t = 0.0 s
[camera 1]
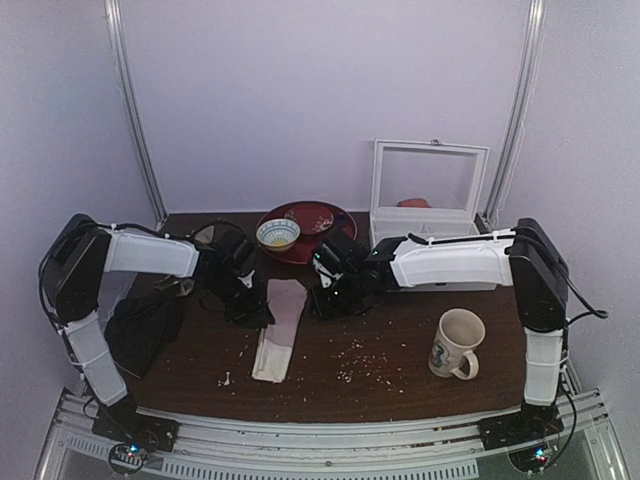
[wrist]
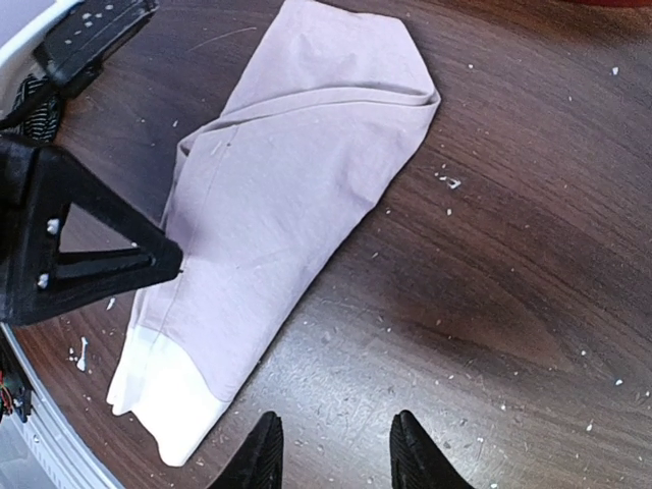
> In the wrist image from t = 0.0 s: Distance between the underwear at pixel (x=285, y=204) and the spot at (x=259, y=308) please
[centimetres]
5.0 cm
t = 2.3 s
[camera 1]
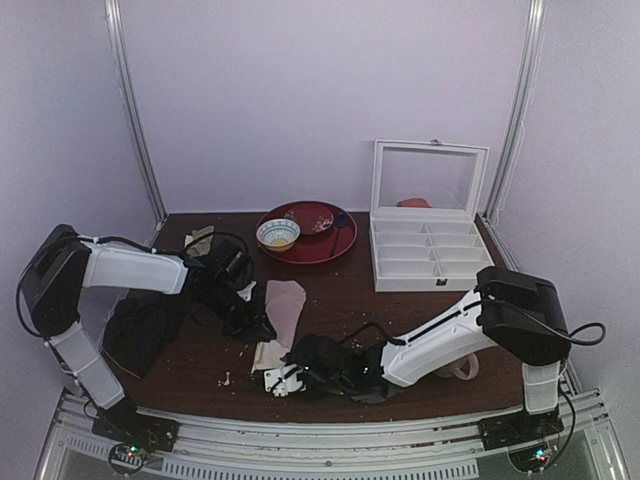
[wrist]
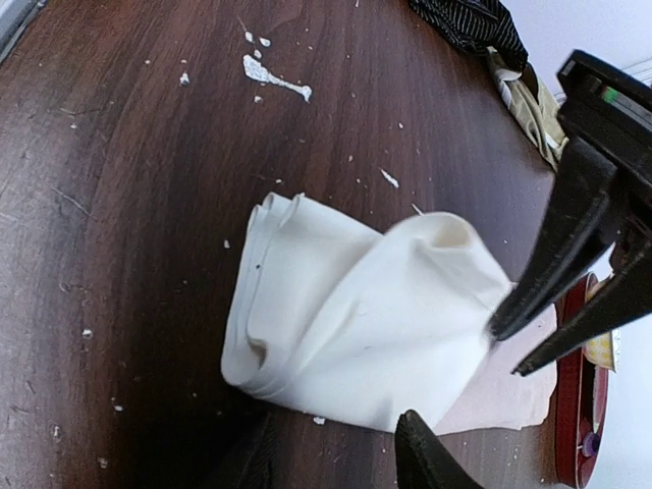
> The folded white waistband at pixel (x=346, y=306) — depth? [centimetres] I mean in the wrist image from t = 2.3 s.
10.8 cm
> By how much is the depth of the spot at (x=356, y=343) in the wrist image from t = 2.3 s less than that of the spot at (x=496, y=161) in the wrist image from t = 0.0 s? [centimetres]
2.7 cm
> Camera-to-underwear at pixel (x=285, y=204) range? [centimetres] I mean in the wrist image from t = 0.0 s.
15.2 cm
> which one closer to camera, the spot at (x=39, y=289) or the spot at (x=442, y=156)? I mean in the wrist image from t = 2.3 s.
the spot at (x=39, y=289)
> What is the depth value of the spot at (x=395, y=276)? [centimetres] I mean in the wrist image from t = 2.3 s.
11.8 cm
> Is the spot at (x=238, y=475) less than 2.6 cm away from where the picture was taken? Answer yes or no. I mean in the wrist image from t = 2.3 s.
no
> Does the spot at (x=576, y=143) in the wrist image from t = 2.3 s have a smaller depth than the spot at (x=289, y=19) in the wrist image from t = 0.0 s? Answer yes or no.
yes
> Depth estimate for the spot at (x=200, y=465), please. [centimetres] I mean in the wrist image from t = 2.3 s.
7.9 cm
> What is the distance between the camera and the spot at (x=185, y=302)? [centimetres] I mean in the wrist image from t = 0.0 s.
16.7 cm
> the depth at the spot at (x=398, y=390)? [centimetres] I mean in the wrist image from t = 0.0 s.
14.4 cm
